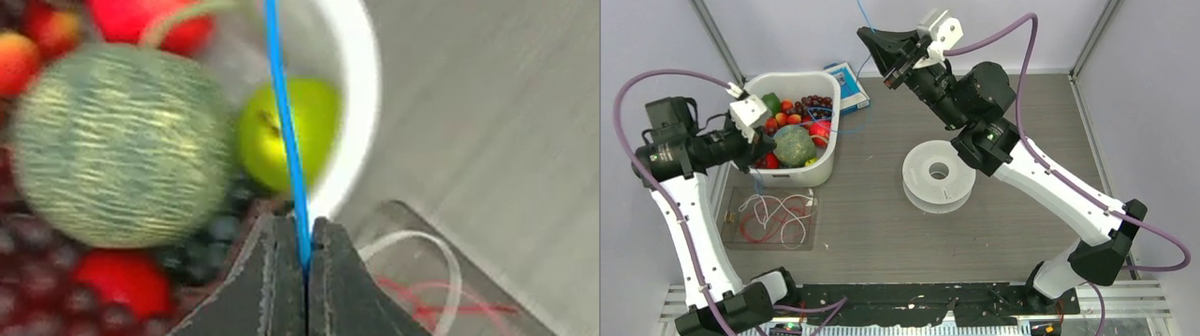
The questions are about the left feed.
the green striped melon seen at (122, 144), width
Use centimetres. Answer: Maybe 11.5 cm.
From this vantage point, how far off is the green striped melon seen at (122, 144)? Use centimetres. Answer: It's roughly 38.0 cm from the lens.
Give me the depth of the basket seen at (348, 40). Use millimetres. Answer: I'd say 337 mm.
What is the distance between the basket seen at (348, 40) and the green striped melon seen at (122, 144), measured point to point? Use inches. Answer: Roughly 5.0 in.
